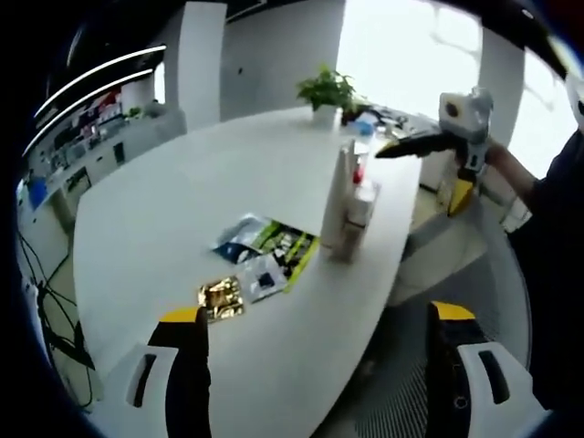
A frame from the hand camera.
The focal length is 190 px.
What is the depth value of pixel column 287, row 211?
It's roughly 38.7 cm from the lens.
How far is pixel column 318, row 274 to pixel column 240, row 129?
It comes to 90.0 cm.
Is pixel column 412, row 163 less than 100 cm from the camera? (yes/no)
yes
